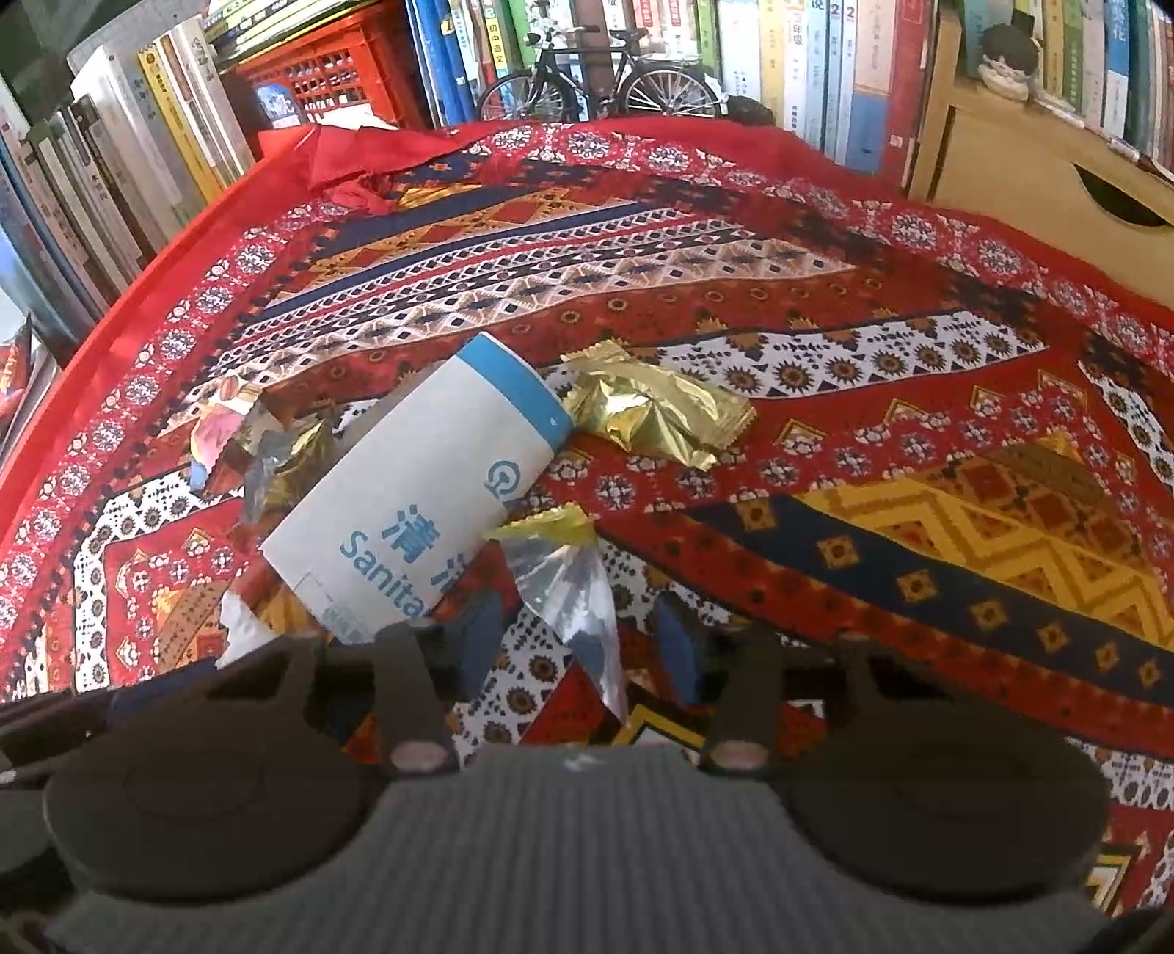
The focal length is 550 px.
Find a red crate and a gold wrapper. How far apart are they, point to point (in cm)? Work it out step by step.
Red crate: at (360, 57), depth ≈ 30.7 cm
Gold wrapper: at (646, 409), depth ≈ 19.0 cm
Offset in the image plane ≈ 35.4 cm
Depth offset = 30.7 - 19.0 = 11.7 cm
Distance = √(offset in the image plane² + depth offset²) = √(35.4² + 11.7²) = 37.3 cm
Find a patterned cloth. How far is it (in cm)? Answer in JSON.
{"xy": [952, 475], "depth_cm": 17.7}
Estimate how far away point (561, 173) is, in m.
0.316
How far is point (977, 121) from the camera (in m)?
0.190
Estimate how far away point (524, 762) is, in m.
0.056
